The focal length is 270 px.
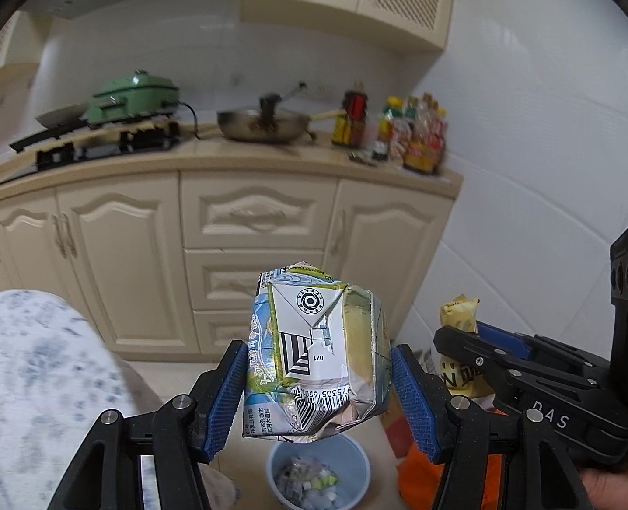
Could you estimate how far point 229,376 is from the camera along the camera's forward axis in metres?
0.089

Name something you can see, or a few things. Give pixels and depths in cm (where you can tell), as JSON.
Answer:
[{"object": "pan", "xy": [262, 126]}, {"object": "light blue bin", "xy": [319, 474]}, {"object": "wrapper", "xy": [458, 319]}, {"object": "crumpled drink carton", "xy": [315, 354], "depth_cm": 10.4}, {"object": "green cooker", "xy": [135, 96], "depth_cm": 58.1}, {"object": "floral-clothed table", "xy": [35, 389]}]

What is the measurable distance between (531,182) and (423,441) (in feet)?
2.393

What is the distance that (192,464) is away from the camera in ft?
0.166

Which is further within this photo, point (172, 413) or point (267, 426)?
point (267, 426)

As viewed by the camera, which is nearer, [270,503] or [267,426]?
[267,426]

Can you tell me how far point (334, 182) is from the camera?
68.8 centimetres

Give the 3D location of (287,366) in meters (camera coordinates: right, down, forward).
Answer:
(-0.011, 0.043, 0.101)

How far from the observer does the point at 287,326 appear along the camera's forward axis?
0.110 m

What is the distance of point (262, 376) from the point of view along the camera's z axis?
3.93 inches

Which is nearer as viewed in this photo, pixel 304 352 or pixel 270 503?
pixel 304 352

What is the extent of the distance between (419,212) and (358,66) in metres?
0.703

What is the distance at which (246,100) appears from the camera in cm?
94.3

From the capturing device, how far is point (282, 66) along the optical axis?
900mm

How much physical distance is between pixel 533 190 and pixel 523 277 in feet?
0.733

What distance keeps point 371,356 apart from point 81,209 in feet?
2.552

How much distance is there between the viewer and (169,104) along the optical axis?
65.8 cm

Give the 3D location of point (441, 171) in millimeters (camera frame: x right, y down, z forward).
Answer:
(429, -290, 838)
